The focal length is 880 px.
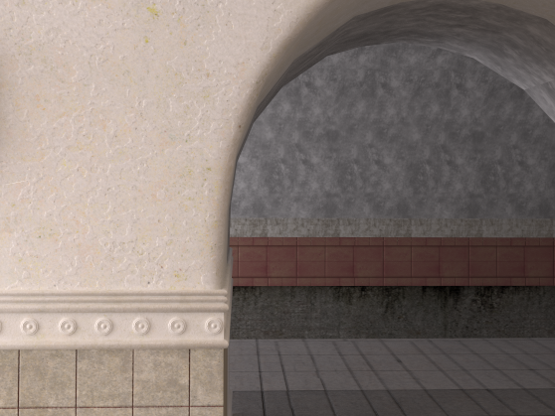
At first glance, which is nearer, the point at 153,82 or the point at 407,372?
the point at 153,82

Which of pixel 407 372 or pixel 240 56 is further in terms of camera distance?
pixel 407 372

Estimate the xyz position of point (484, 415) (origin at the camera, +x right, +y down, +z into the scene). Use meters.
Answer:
(1.53, 1.53, 6.58)

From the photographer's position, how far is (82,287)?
156 inches

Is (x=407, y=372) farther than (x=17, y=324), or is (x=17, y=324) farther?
(x=407, y=372)

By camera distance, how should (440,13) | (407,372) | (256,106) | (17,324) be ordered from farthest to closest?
(407,372)
(440,13)
(256,106)
(17,324)

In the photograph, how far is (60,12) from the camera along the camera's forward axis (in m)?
3.65

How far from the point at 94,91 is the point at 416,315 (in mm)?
9247

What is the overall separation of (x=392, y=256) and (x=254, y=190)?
2128 millimetres

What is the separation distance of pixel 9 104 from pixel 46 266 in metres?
0.73

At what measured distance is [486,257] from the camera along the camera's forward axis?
12312mm

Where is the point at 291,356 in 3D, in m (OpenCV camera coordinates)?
(0.14, 1.46, 8.76)

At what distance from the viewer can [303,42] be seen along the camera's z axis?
466 centimetres

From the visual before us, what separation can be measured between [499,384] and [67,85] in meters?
5.14

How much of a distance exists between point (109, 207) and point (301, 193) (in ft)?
27.2

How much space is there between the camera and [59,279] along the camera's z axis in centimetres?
395

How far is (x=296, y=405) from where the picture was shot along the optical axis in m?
6.86

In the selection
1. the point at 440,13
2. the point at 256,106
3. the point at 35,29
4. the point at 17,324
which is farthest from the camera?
the point at 440,13

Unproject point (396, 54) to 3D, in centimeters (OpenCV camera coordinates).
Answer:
(152, -197, 1115)

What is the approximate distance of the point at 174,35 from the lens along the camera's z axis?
3.70 metres

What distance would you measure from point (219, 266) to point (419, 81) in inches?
317

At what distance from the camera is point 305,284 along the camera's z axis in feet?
40.1

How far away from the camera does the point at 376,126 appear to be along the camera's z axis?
1187 cm
